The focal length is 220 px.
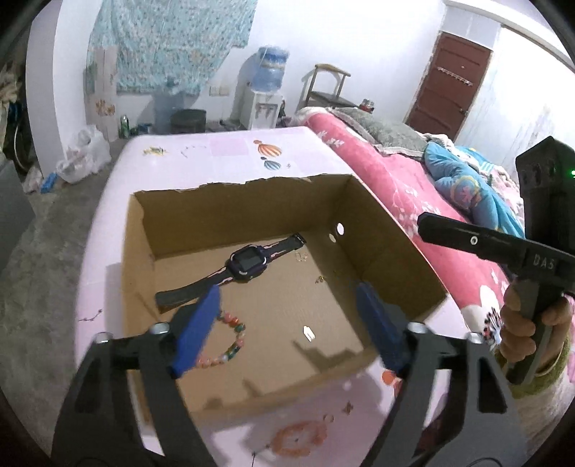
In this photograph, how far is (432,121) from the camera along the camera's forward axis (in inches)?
86.31

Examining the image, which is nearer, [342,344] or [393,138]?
[342,344]

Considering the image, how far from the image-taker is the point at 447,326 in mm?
276

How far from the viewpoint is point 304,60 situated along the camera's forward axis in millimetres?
1561

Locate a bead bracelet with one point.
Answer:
(230, 341)

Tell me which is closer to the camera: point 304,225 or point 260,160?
point 304,225

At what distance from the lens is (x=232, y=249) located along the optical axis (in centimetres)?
30.6

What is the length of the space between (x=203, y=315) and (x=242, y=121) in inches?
77.95

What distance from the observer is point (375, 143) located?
25.92 inches

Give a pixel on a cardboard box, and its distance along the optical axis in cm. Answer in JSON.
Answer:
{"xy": [252, 215], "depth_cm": 28.8}

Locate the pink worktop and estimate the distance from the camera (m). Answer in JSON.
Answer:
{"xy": [230, 151], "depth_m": 0.506}

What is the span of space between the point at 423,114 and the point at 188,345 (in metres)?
3.29

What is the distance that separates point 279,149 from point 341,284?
393mm

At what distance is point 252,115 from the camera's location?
5.329 ft

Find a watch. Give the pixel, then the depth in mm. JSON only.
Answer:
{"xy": [248, 262], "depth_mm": 282}

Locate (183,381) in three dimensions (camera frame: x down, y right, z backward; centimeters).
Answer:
(16.1, -11.2, -17.3)

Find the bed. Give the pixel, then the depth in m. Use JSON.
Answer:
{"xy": [395, 179], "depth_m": 0.519}

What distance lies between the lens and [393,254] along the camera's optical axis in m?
0.26

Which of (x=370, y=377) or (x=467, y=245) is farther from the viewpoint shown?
(x=370, y=377)

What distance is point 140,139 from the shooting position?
0.46 meters

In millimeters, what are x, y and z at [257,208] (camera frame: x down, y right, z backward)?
(-26, -41, -283)

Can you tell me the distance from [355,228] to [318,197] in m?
0.07
